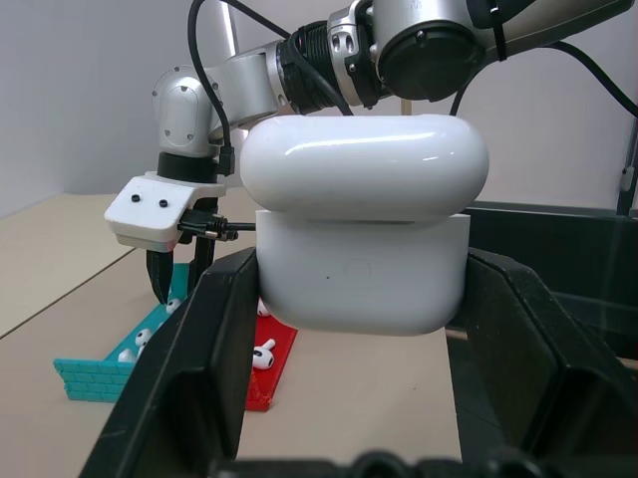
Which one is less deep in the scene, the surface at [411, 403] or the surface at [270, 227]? The surface at [270, 227].
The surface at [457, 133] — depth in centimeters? Roughly 7.5cm.
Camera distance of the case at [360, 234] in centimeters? Roughly 8.8cm.
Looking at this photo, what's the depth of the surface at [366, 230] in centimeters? Roughly 8.7cm.
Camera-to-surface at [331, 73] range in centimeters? Roughly 28.2cm.
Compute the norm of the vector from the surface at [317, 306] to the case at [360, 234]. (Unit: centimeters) Roughly 2.0cm.
